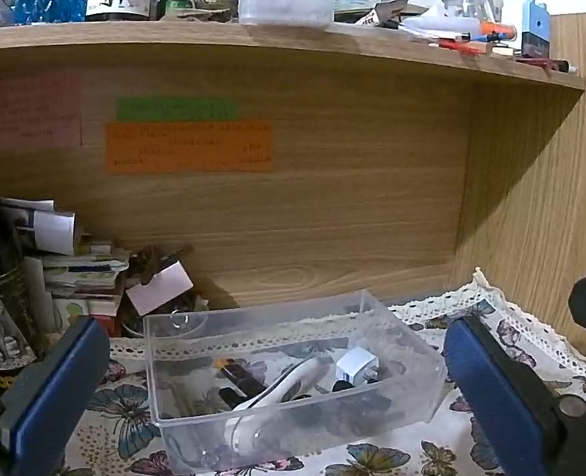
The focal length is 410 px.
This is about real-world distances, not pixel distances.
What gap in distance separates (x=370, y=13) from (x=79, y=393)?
30.2 centimetres

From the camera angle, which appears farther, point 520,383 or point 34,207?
point 34,207

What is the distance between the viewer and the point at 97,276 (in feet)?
1.210

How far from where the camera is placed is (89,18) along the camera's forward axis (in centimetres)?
23.7

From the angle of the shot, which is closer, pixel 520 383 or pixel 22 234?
pixel 520 383

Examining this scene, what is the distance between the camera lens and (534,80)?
337 mm

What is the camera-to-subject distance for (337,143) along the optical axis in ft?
1.717

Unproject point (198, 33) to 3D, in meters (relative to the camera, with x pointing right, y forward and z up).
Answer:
(-0.061, 0.235, 0.132)

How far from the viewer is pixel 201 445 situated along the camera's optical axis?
279 millimetres

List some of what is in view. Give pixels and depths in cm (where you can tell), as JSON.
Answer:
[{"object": "shelf", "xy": [210, 39], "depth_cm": 24.0}, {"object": "clear plastic bin", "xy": [290, 373]}]

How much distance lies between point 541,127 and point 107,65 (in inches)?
21.08

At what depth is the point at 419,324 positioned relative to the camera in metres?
0.537

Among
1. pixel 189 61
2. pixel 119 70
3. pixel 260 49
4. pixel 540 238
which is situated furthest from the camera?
pixel 540 238

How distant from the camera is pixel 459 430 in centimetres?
34.7

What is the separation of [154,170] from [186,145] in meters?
0.049

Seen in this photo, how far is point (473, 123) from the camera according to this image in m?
0.570

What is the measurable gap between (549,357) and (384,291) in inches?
11.03

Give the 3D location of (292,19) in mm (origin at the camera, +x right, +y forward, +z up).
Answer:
(0, 236, 141)
